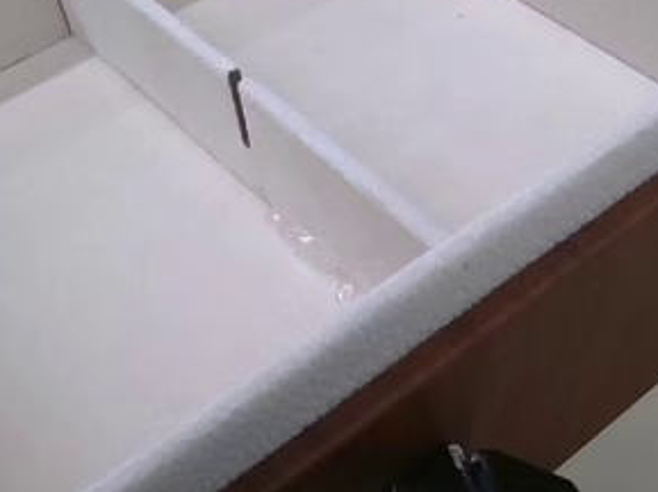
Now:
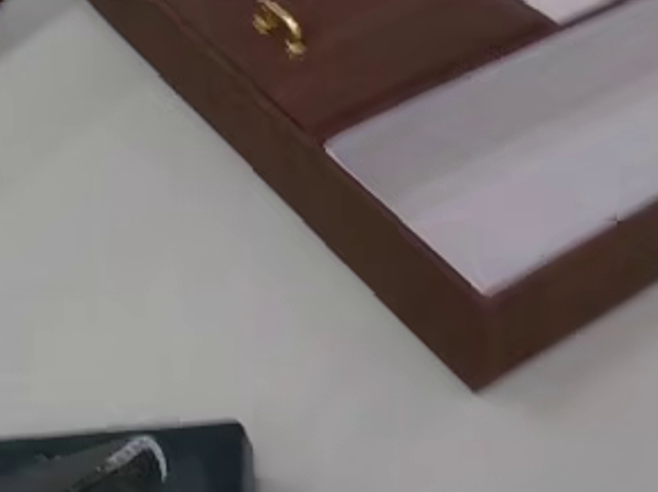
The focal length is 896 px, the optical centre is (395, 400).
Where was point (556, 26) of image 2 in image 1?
out of view
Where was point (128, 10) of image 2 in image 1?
out of view
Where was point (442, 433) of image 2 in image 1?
out of view
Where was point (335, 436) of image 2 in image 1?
out of view
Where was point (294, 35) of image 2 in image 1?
out of view
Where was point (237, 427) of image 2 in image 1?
out of view
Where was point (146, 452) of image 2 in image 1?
on the gripper
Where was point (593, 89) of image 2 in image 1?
out of view
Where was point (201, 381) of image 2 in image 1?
out of view
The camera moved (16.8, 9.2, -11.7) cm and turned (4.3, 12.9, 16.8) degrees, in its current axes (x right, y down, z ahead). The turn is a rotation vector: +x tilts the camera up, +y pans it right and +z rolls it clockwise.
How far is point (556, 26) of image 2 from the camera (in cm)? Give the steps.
Match in image 1: out of view, so can't triangulate
Estimated depth ≈ 23.3 cm
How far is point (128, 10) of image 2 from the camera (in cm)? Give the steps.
Match in image 1: out of view, so can't triangulate
Estimated depth ≈ 26.6 cm
